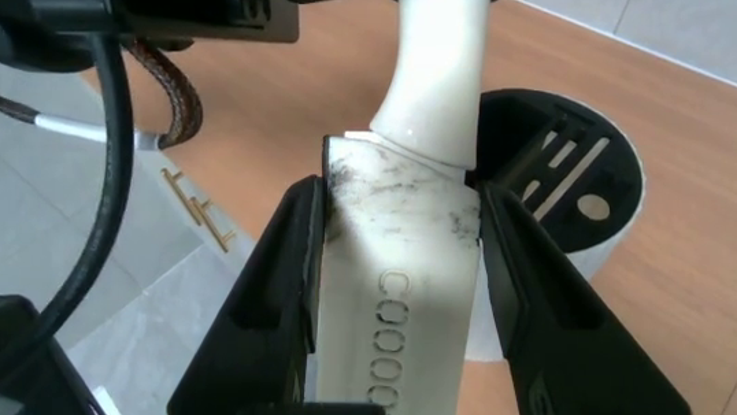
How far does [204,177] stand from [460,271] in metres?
0.492

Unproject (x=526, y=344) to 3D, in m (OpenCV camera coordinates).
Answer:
(0.031, 0.027, 0.087)

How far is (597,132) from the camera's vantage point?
31.0 centimetres

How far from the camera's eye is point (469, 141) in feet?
0.449

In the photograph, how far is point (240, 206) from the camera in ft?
1.726

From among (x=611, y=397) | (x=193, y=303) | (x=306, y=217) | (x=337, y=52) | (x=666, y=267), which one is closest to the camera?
(x=611, y=397)

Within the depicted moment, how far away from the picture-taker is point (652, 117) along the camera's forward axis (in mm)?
568

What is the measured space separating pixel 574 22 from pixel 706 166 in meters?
0.320

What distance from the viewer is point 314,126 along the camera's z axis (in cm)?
60.1

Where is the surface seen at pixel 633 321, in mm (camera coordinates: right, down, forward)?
(243, 104, 412)

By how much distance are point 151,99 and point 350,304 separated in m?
0.657

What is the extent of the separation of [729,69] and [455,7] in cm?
65.0

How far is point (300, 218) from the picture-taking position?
4.36 inches

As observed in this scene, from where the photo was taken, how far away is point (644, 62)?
636 mm

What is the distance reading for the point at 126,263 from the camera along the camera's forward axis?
1217 millimetres

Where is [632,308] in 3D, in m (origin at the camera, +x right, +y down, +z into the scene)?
(0.246, 0.095, 0.419)

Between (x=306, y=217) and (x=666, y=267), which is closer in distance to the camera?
(x=306, y=217)

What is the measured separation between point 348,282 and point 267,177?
44.0cm

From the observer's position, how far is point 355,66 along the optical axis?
2.231 feet

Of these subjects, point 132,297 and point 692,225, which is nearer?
point 692,225

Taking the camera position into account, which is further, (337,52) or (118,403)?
(118,403)

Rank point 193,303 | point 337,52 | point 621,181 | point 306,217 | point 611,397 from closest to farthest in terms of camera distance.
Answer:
point 611,397, point 306,217, point 621,181, point 337,52, point 193,303

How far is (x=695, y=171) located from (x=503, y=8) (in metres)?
0.400
